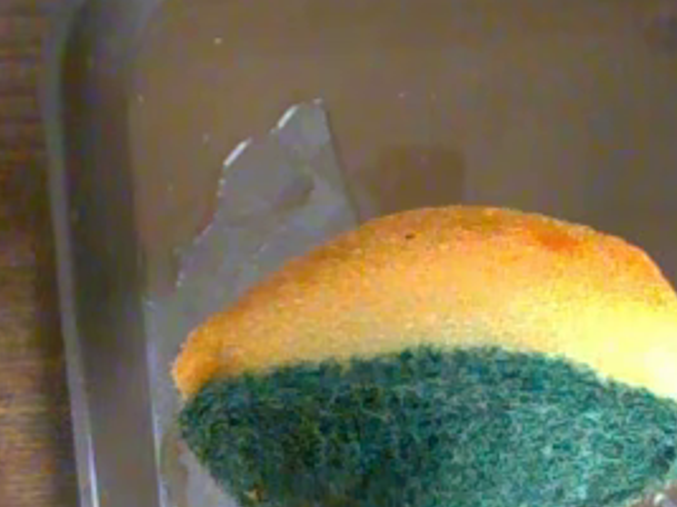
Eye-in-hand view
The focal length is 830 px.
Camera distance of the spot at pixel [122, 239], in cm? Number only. 20.4
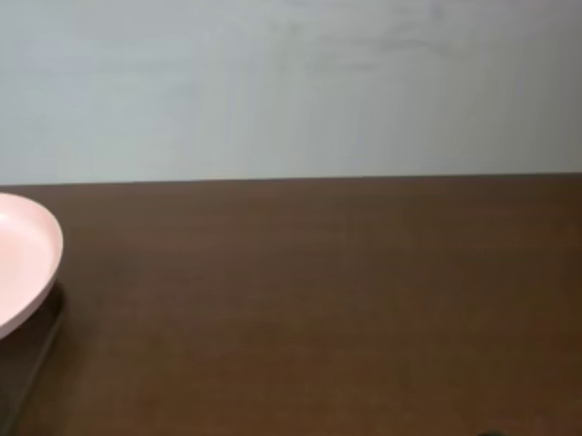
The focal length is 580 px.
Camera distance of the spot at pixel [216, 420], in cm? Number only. 32.1
